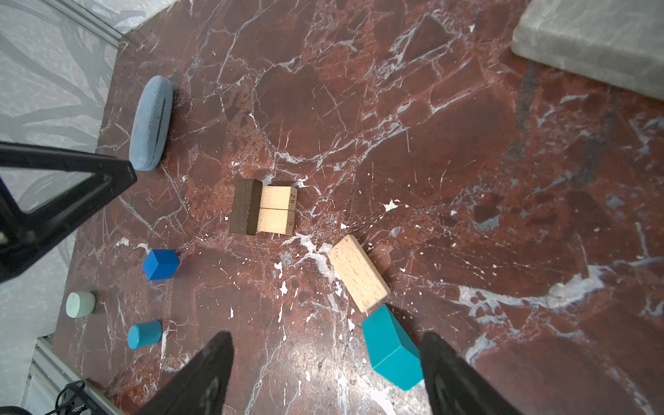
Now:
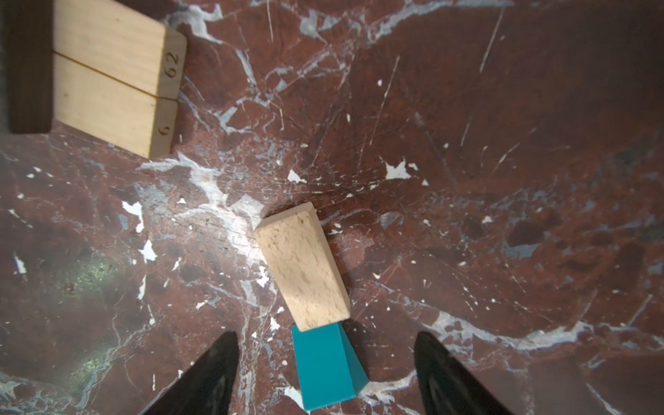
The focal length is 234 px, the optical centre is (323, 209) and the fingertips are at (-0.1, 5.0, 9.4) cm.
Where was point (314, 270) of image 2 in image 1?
[359, 266]
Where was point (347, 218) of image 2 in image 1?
[374, 238]
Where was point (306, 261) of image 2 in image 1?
[354, 261]
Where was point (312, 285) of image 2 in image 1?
[360, 276]
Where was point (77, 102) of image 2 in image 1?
[264, 221]
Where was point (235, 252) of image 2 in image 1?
[323, 276]
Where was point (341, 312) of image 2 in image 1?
[381, 291]
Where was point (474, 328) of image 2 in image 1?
[495, 295]
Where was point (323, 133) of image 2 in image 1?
[351, 202]
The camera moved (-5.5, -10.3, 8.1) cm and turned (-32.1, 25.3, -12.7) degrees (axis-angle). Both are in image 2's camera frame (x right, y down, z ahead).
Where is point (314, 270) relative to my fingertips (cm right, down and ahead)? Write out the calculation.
In image 1: (359, 266)
Lens distortion: small
Without the rotation = (359, 266) rotated by (32.1, -25.3, 12.7) degrees = (252, 124)
Parallax in y = 124 - 270 = -146 px
Pixels from centre = 124 - 209 = -85 px
Depth = (focal length × move down - pixels from centre × move ahead) / parallax = (234 × (-10.3) - (-85) × 8.1) / (-146) = (-2410.2 - (-688.5)) / (-146) = -1721.7 / (-146) = 11.8 cm
Right of the camera ≈ -0.5 cm
Down from the camera ≈ 2.9 cm
From the fingertips = (right, down, depth) - fingertips = (-0.5, 2.9, 11.8) - (-0.1, 5.0, 9.4) = (-0.4, -2.1, 2.4) cm
Would the fingertips close on that exact spot? no
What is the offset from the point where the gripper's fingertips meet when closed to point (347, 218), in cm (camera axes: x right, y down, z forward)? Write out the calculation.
In image 1: (374, 238)
Lens distortion: small
Without the rotation = (374, 238) rotated by (32.1, -25.3, 12.7) degrees = (275, 98)
Parallax in y = 98 - 218 = -120 px
Pixels from centre = 98 - 209 = -111 px
Depth = (focal length × move down - pixels from centre × move ahead) / parallax = (234 × (-10.3) - (-111) × 8.1) / (-120) = (-2410.2 - (-899.1)) / (-120) = -1511.1 / (-120) = 12.6 cm
Right of the camera = (x - centre x) × depth / focal length = (347 - 323) × 12.6 / 234 = 1.3 cm
Down from the camera = (y - centre y) × depth / focal length = (218 - 209) × 12.6 / 234 = 0.5 cm
From the fingertips = (right, down, depth) - fingertips = (1.3, 0.5, 12.6) - (-0.1, 5.0, 9.4) = (1.4, -4.5, 3.2) cm
Would the fingertips close on that exact spot? no
